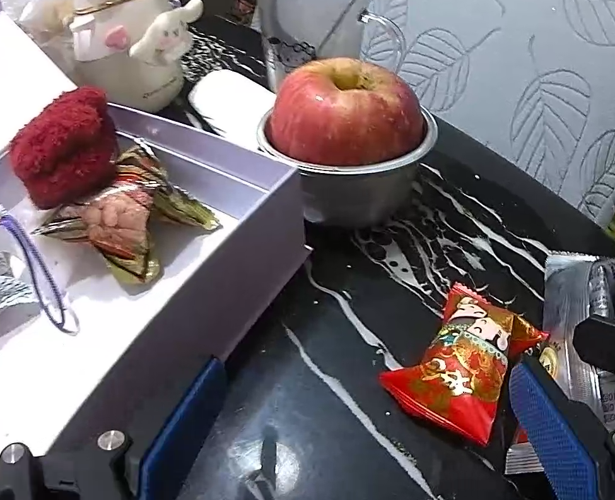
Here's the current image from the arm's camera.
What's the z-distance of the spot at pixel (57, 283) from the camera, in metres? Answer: around 0.202 metres
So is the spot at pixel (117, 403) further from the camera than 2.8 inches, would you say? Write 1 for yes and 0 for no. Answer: 1
